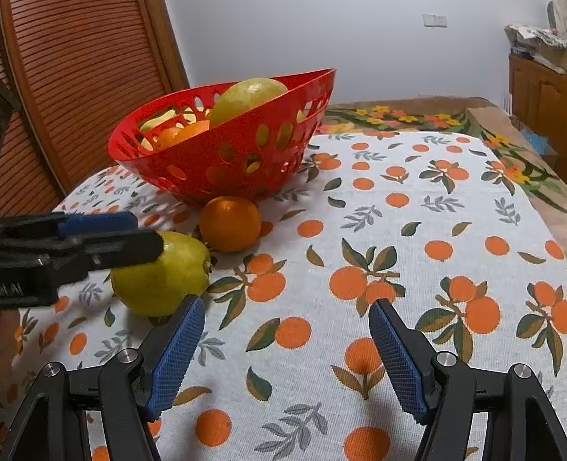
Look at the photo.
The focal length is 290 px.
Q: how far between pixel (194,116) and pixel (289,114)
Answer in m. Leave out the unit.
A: 0.285
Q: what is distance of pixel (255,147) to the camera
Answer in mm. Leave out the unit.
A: 194
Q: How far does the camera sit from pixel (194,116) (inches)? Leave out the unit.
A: 16.2
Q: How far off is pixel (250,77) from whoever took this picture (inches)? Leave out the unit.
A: 78.9
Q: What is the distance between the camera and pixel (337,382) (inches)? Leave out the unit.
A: 5.1
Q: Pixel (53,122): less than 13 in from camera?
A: No.
